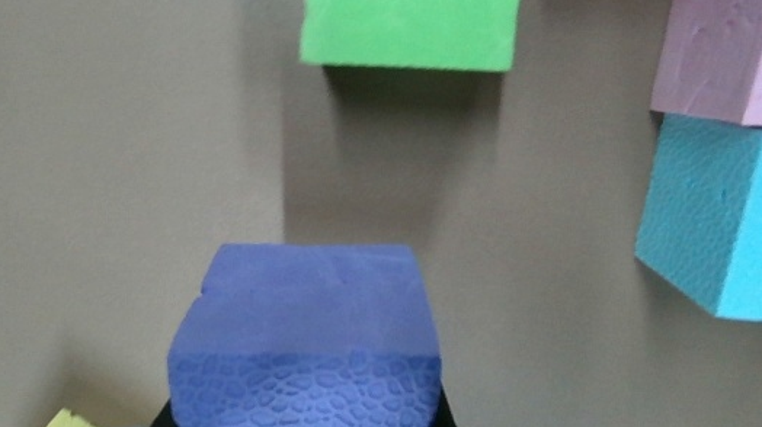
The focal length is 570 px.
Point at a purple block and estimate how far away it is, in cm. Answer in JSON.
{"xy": [306, 359], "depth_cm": 11.6}
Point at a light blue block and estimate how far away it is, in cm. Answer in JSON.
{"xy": [723, 233], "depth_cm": 17.3}
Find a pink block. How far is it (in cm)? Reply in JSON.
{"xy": [736, 47], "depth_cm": 16.5}
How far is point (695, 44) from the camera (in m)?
0.19
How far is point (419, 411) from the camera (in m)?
0.12
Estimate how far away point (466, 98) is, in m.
0.22
